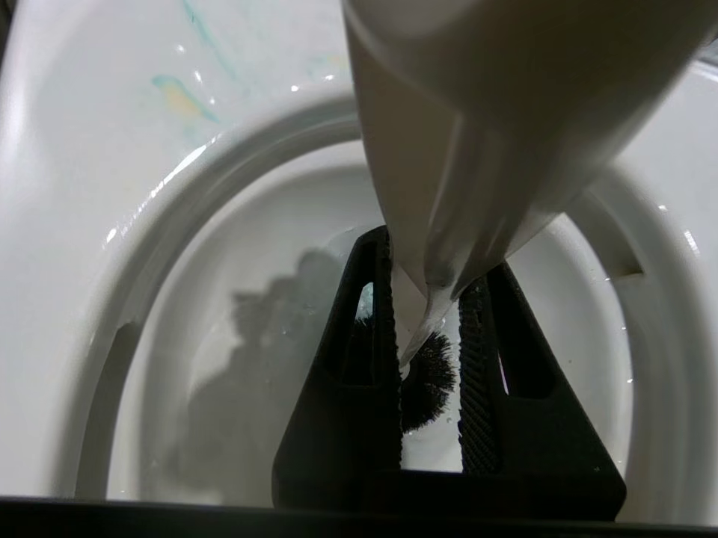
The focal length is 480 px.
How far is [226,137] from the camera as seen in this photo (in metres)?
0.198

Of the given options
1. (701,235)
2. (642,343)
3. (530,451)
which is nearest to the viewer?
(530,451)

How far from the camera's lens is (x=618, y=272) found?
0.900ft

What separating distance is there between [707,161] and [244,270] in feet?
0.829

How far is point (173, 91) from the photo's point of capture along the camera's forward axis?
194 mm

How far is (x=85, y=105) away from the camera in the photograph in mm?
190

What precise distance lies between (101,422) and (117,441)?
0.024 metres

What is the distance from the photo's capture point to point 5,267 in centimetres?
18.4

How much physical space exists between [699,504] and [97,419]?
279 mm

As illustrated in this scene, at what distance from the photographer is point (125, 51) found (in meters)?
0.193

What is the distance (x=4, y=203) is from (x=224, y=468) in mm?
200

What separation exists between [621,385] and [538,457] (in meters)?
0.243

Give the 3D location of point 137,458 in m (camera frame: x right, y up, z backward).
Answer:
(-0.114, -0.098, -0.252)

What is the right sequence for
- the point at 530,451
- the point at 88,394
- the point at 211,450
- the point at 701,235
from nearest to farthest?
the point at 530,451 < the point at 88,394 < the point at 701,235 < the point at 211,450

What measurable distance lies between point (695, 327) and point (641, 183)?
3.01 inches

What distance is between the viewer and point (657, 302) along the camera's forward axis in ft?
0.821

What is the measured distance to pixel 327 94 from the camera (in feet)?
0.672

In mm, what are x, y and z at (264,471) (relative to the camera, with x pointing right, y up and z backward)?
(-62, -134, -321)

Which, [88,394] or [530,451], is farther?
[88,394]

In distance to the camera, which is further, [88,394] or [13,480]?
[88,394]

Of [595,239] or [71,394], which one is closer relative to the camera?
[71,394]

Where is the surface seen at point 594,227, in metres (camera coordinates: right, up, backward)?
(0.134, 0.024, -0.270)

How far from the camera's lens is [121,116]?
0.192 meters
